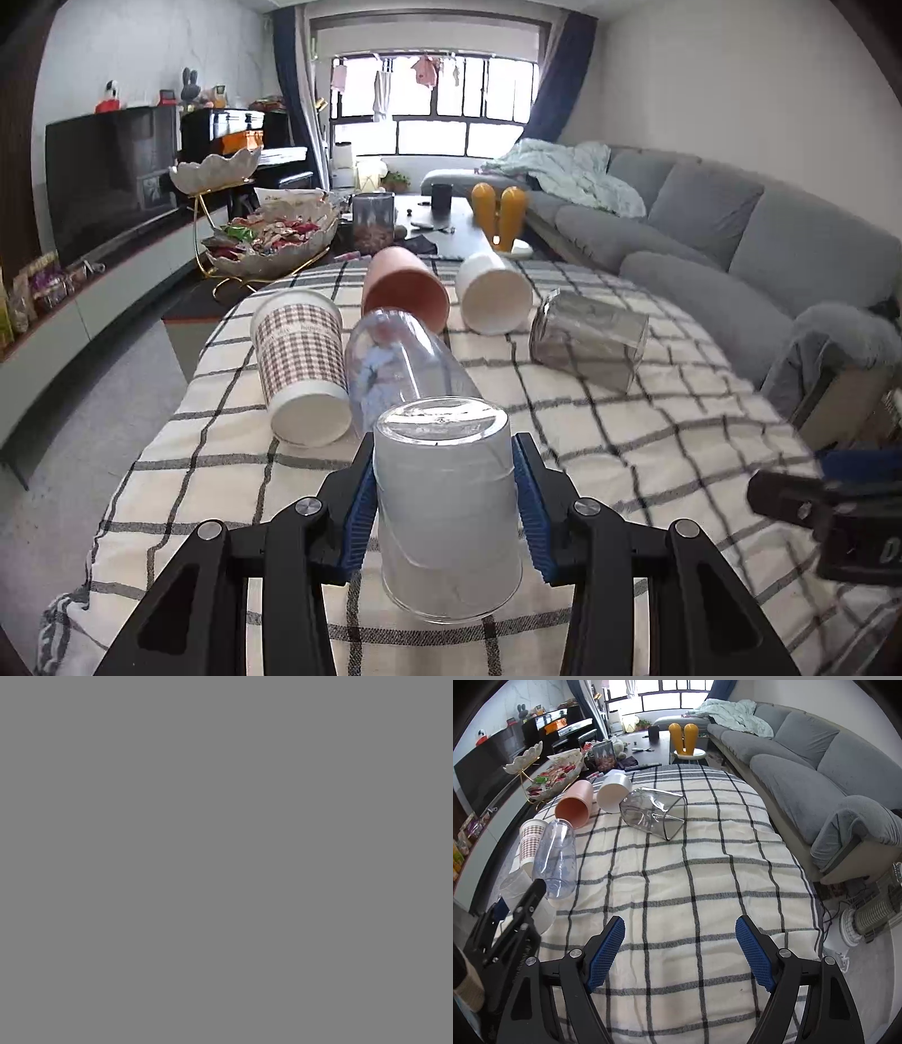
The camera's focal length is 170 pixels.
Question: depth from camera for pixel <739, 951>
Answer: About 17.2 centimetres

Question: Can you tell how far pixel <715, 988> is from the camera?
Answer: About 15.1 centimetres

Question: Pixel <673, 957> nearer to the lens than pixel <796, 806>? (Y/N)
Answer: Y

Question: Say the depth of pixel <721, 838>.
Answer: About 26.4 centimetres

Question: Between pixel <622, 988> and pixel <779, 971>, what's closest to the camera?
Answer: Pixel <779, 971>

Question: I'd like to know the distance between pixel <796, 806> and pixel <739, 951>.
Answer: About 64.9 centimetres

